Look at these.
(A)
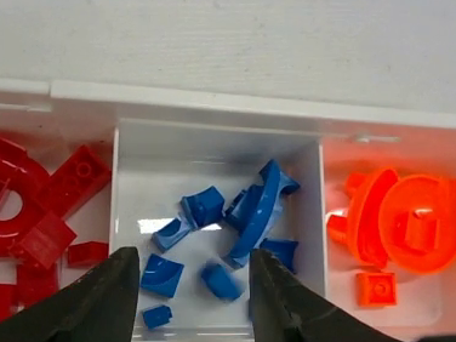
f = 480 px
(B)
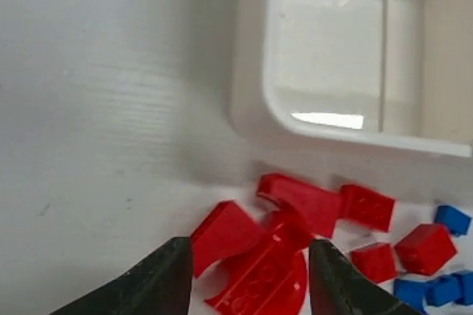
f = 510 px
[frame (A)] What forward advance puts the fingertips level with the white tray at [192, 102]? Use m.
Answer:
0.059 m
